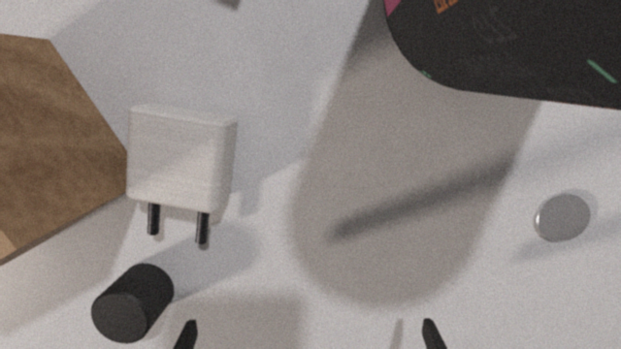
need to line the fingers up with pixel 351,159, which way, left or right?
right
Should the end effector go left or right so it's aligned with the cylinder near 132,303?
left
Is the coin near 563,216 beyond where the jaws end up after a 0.04 m advance along their pointing direction?
no
